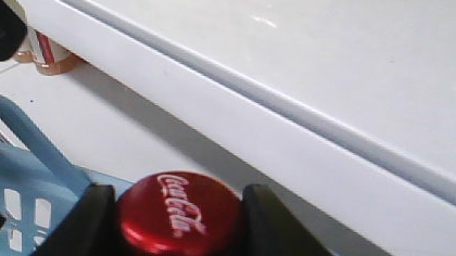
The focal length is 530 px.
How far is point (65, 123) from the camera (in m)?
0.631
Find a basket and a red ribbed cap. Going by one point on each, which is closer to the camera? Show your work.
Basket: at (34, 186), depth ~ 24.8 cm
Red ribbed cap: at (181, 220), depth ~ 10.5 cm
Depths: 10.5 < 24.8
Closer: red ribbed cap
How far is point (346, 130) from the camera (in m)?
0.204
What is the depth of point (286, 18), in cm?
27.9
